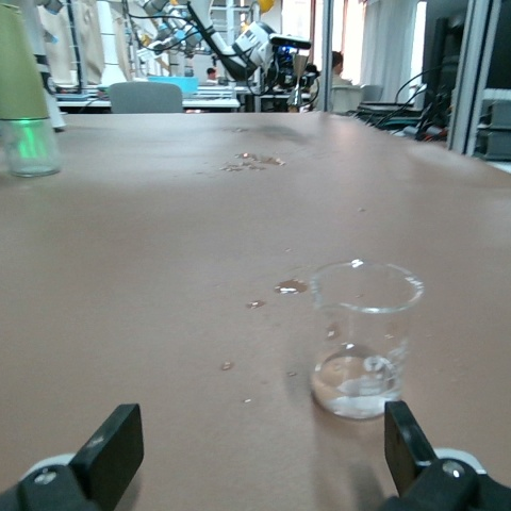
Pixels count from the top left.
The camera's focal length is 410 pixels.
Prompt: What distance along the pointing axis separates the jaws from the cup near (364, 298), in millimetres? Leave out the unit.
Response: 45

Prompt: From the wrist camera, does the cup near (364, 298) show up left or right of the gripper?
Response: right

